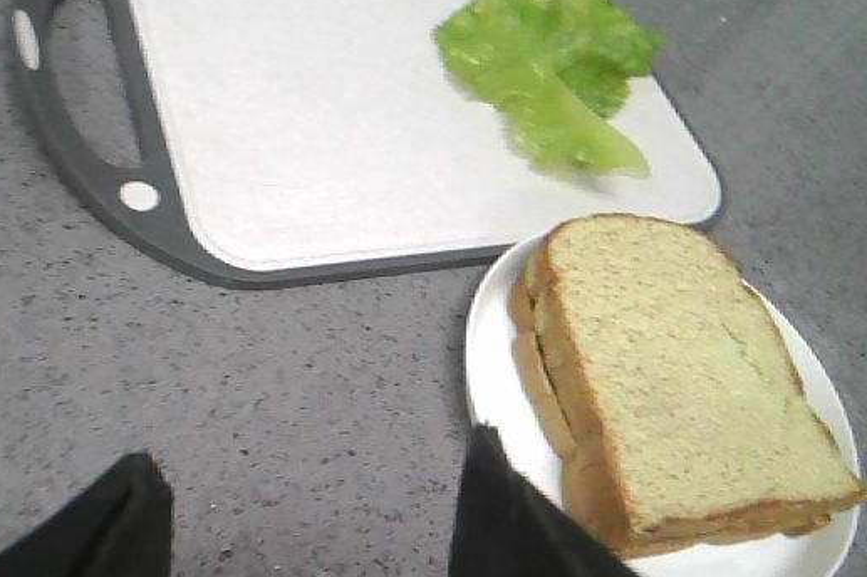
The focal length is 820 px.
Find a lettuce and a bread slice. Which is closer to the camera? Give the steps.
Lettuce: pixel (552, 56), depth ≈ 45.1 cm
Bread slice: pixel (659, 378), depth ≈ 32.8 cm
Comparison: 32.8 < 45.1
Closer to the camera: bread slice
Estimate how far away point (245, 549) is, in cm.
28.8
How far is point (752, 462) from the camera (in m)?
0.321
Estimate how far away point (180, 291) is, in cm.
33.6
